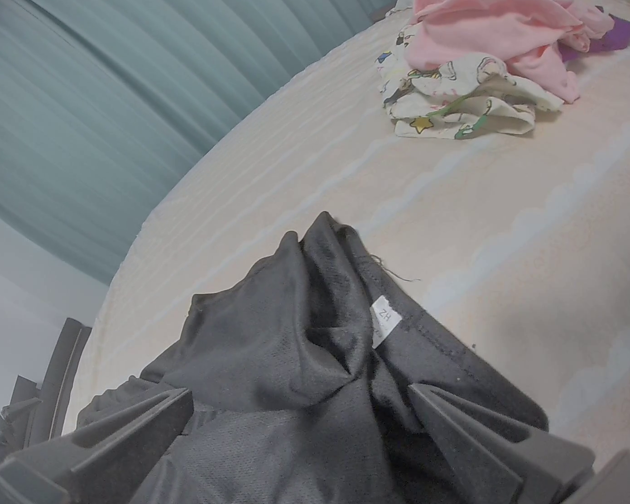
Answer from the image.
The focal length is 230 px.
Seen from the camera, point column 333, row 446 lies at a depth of 8.5cm.
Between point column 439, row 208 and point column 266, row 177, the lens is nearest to point column 439, row 208.
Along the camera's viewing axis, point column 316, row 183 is 24.5cm out.
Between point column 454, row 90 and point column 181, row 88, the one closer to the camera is point column 454, row 90.
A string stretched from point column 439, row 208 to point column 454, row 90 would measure 10.0cm.
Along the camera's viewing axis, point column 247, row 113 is 119.7cm out.
